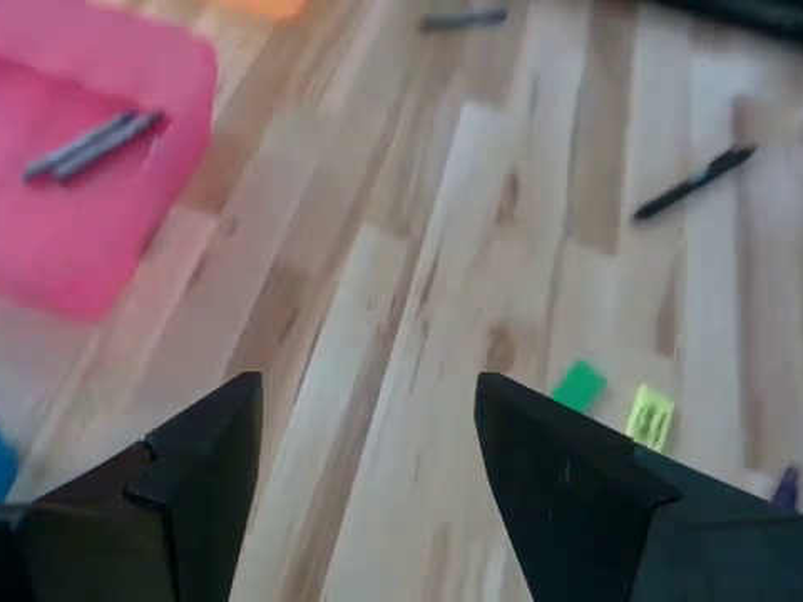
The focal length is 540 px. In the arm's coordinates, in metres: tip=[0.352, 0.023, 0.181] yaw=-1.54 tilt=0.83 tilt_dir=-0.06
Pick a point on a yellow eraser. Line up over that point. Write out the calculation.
Yellow eraser: pixel (651, 410)
Where the gripper would land: (311, 514)
Gap right in the image ≈ 0.206 m
Gap up in the image ≈ 0.062 m
Image right, in the arm's axes = (cos(yaw), sin(yaw)) = (cos(-1.54), sin(-1.54)) = (0.031, -1.000)
Image up, in the arm's axes = (-sin(yaw), cos(yaw)) = (1.000, 0.031)
Move = gap right × image right + gap up × image up = 0.206 × (0.031, -1.000) + 0.062 × (1.000, 0.031) = (0.068, -0.204) m
Goal = tip + move = (0.352, 0.023) + (0.068, -0.204) = (0.420, -0.181) m
Length of the move = √(0.068² + (-0.204)²) = 0.215 m
Already lined up (within 0.02 m)? 0.215 ≥ 0.02, so no
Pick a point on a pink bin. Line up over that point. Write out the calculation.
Pink bin: pixel (0, 74)
Where the gripper would land: (311, 514)
Gap right in the image ≈ -0.229 m
Gap up in the image ≈ 0.290 m
Image right, in the arm's axes = (cos(yaw), sin(yaw)) = (cos(-1.54), sin(-1.54)) = (0.031, -1.000)
Image up, in the arm's axes = (-sin(yaw), cos(yaw)) = (1.000, 0.031)
Move = gap right × image right + gap up × image up = -0.229 × (0.031, -1.000) + 0.290 × (1.000, 0.031) = (0.283, 0.238) m
Goal = tip + move = (0.352, 0.023) + (0.283, 0.238) = (0.635, 0.261) m
Length of the move = √(0.283² + 0.238²) = 0.370 m
Already lined up (within 0.02 m)? 0.370 ≥ 0.02, so no
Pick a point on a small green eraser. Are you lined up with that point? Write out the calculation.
Small green eraser: pixel (581, 387)
Where the gripper would land: (311, 514)
Gap right in the image ≈ 0.163 m
Gap up in the image ≈ 0.075 m
Image right, in the arm's axes = (cos(yaw), sin(yaw)) = (cos(-1.54), sin(-1.54)) = (0.031, -1.000)
Image up, in the arm's axes = (-sin(yaw), cos(yaw)) = (1.000, 0.031)
Move = gap right × image right + gap up × image up = 0.163 × (0.031, -1.000) + 0.075 × (1.000, 0.031) = (0.080, -0.161) m
Goal = tip + move = (0.352, 0.023) + (0.080, -0.161) = (0.432, -0.138) m
Length of the move = √(0.080² + (-0.161)²) = 0.180 m
Lined up (within 0.02 m)? 0.180 ≥ 0.02, so no
